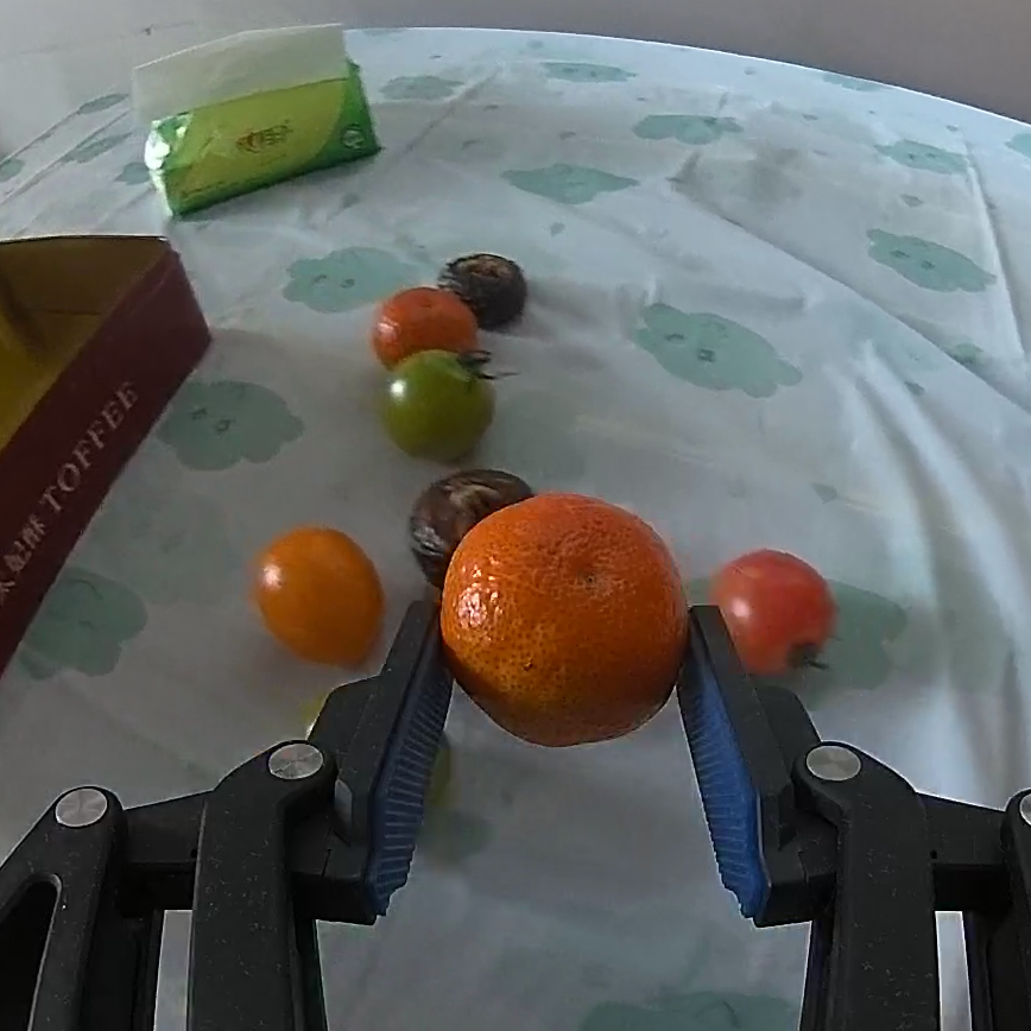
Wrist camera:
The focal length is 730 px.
Operator: If the camera may only move in a straight line, which of the pebbly-skinned orange mandarin @ (564, 618) or the green tomato @ (436, 404) is the shorter trip to bump?
Robot: the pebbly-skinned orange mandarin
Operator: Suppose a cable pulls the red tomato @ (775, 609) and the wrinkled dark fruit @ (484, 285) toward the lens at the same speed. Does the red tomato @ (775, 609) arrive first?
Robot: yes
Operator: If the wrinkled dark fruit @ (484, 285) were in the middle of the frame, which direction, left or right, would the camera turn to put the red tomato @ (775, 609) there instead?
Robot: right
Operator: To tow the green tomato @ (436, 404) farther from the red tomato @ (775, 609), which way should the robot drag it, left or right?
Robot: left
